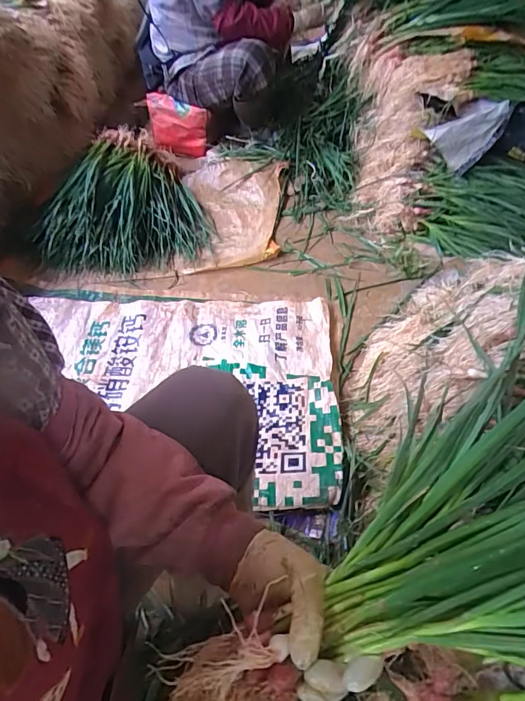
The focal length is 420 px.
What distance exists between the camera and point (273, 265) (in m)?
1.22

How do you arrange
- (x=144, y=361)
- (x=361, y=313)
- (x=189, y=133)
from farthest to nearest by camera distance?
(x=189, y=133) → (x=361, y=313) → (x=144, y=361)

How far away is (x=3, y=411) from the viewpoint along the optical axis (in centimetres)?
24.7

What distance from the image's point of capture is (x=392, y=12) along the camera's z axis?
1.07m

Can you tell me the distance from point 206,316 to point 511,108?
0.92 meters

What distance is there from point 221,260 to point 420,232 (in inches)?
22.88

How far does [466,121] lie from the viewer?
3.532ft

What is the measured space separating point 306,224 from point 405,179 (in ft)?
1.05

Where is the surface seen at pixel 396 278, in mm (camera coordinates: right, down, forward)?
(364, -196, 1149)

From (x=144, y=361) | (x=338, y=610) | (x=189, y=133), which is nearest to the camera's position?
(x=338, y=610)

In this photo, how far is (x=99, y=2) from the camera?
6.127ft

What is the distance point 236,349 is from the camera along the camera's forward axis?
1.01m

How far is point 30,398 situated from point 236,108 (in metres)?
1.43

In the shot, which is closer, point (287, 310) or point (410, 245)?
point (287, 310)

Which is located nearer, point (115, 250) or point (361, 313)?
point (361, 313)

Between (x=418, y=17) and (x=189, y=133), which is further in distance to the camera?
(x=189, y=133)

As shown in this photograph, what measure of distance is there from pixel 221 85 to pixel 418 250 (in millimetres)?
831

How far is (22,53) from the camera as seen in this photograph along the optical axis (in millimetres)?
1342

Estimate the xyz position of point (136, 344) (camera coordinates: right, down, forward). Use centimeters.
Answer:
(-31.7, -1.6, 106.8)

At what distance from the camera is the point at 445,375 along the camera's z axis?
1.704ft

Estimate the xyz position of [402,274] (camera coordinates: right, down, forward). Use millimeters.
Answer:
(380, -205, 1146)

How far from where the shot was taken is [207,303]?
1139 mm

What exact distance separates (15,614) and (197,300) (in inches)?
39.25
